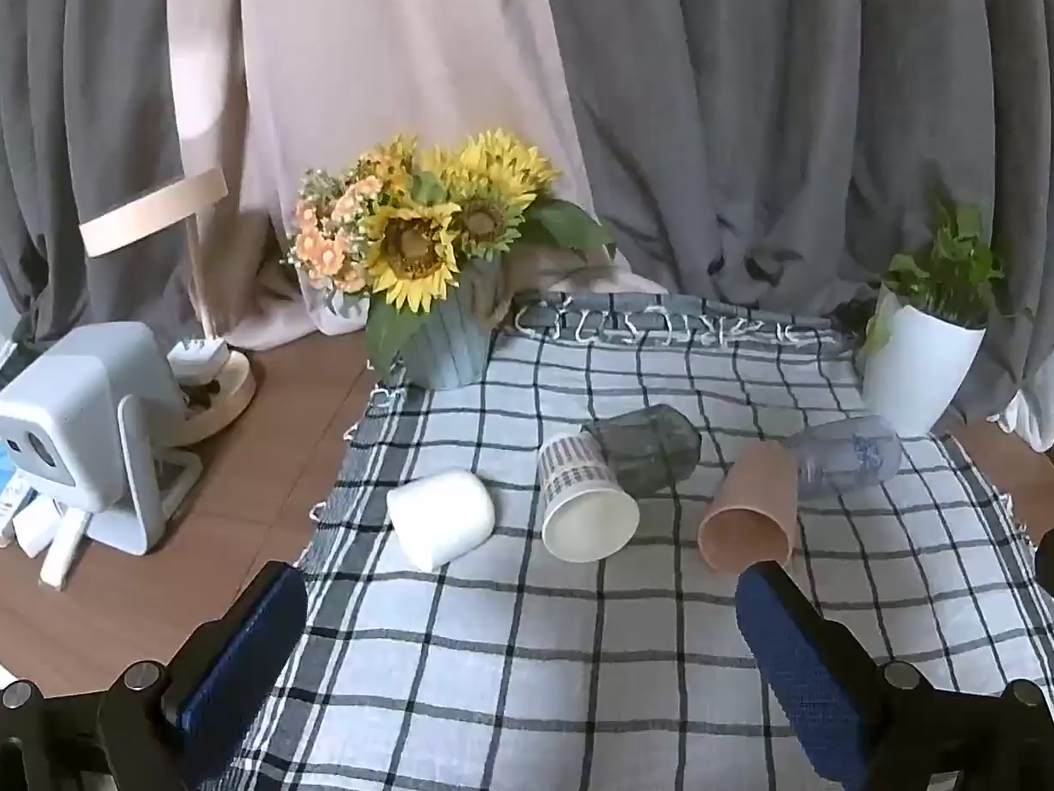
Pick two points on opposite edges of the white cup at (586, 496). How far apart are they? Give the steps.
True span ≈ 6.3 cm
Endpoints: (542, 499), (629, 495)
Span in pixels = sqrt((629 - 542)^2 + (499 - 495)^2) = 87 px
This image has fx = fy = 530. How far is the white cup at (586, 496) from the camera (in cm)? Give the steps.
Distance = focal length * true span / span in pixels = 530 * 6.3 / 87 = 38.4 cm
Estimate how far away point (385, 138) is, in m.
0.52
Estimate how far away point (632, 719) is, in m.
0.29
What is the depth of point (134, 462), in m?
0.36
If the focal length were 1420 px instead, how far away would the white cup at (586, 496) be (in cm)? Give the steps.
Distance = focal length * true span / span in pixels = 1420 * 6.3 / 87 = 102.8 cm
